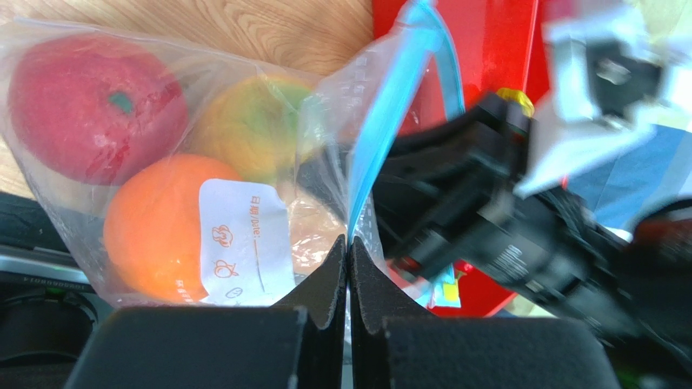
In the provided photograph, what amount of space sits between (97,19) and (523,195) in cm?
25.5

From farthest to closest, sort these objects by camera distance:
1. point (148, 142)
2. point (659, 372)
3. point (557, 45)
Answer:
point (148, 142), point (659, 372), point (557, 45)

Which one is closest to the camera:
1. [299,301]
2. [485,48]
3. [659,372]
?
[299,301]

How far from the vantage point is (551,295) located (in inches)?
7.00

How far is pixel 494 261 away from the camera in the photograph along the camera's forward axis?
17.8 centimetres

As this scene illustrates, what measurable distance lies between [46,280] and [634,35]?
12.88 inches

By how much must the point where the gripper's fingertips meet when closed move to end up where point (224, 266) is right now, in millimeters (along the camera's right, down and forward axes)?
(-62, 15, 24)

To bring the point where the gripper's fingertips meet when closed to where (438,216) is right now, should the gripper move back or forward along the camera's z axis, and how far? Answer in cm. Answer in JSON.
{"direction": "forward", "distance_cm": 2.4}

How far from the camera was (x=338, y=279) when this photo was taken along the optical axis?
0.320 feet

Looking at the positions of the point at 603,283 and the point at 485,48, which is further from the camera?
the point at 485,48

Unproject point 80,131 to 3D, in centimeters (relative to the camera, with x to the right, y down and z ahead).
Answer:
(-15.4, -3.8, 19.8)

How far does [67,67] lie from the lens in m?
0.20

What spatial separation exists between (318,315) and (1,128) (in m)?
0.23

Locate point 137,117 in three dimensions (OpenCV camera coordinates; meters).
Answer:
(-0.131, -0.049, 0.213)

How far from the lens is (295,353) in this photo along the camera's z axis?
3.2cm

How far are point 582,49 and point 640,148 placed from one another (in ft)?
1.65

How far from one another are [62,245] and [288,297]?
0.25 meters

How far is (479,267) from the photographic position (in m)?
0.19

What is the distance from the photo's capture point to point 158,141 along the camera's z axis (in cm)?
21.6

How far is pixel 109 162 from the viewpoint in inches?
8.13

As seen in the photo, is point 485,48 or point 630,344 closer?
point 630,344

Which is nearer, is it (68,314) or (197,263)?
(197,263)

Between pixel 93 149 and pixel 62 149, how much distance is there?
15 millimetres

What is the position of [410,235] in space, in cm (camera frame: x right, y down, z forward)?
(3.2, 2.0, 18.7)

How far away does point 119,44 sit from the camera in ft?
0.69

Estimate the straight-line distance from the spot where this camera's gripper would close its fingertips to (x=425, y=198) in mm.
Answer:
52

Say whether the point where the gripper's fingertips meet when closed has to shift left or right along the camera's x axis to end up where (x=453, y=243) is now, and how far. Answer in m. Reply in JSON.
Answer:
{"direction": "right", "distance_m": 0.051}
